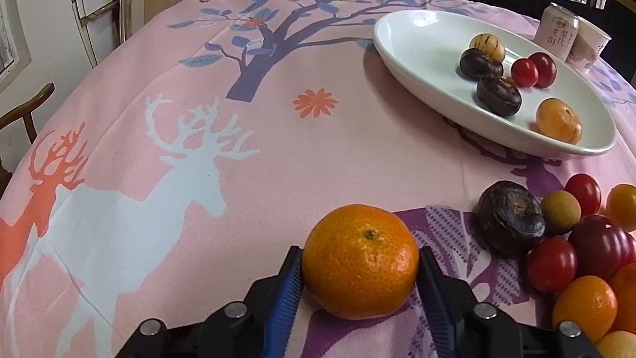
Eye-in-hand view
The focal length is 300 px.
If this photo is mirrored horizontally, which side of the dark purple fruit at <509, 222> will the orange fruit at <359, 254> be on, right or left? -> right
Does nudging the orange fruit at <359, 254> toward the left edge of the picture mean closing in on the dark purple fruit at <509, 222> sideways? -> no
